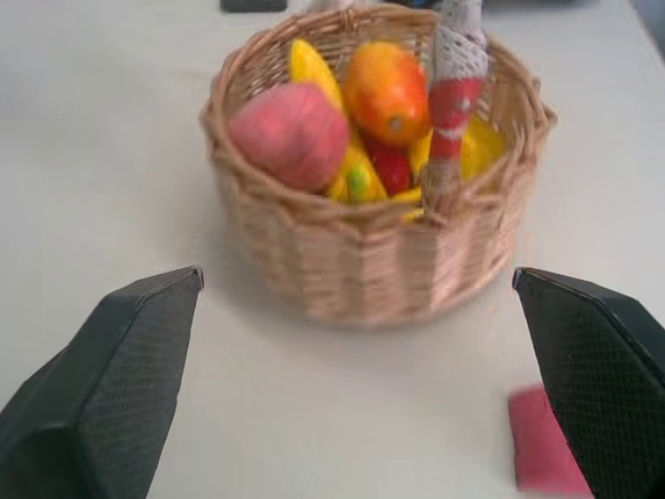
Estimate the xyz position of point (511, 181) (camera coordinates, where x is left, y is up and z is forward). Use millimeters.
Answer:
(-88, 34, 227)

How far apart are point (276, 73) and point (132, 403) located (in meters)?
0.288

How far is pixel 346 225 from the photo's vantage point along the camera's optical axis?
0.680ft

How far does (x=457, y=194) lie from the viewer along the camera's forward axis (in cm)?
20.0

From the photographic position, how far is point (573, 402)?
7.8cm

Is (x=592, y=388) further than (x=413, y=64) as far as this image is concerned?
No

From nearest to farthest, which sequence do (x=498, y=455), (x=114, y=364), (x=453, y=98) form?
(x=114, y=364) < (x=453, y=98) < (x=498, y=455)

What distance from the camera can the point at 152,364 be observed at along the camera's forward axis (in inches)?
2.92

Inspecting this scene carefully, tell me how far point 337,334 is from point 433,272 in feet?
0.255

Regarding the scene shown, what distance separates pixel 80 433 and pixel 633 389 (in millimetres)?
73

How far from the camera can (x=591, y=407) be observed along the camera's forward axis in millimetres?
73

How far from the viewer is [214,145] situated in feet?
0.795

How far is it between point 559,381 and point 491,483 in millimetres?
183

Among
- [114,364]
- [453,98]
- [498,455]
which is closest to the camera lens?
[114,364]

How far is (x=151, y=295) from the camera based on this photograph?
3.00 inches

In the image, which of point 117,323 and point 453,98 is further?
point 453,98

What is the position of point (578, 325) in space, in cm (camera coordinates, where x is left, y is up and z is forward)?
(-4.1, -1.3, 7.7)

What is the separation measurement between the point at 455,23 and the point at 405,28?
0.633 ft

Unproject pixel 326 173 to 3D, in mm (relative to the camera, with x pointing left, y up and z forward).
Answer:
(4, 42, 254)

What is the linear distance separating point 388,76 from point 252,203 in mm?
130

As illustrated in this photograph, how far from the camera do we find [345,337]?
28.1 cm

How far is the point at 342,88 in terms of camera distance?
310 mm

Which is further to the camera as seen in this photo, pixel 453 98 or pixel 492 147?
pixel 492 147
